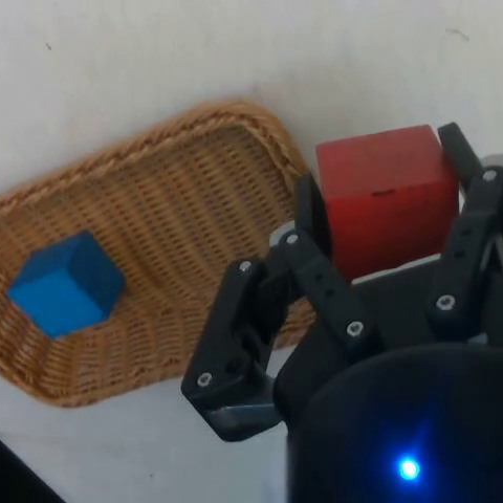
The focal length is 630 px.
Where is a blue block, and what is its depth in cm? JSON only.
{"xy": [67, 287], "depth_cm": 43.1}
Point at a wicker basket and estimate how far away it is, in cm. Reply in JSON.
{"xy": [191, 196], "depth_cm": 44.9}
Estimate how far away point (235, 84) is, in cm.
41.4
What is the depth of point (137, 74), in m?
0.413
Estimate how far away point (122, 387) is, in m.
0.505
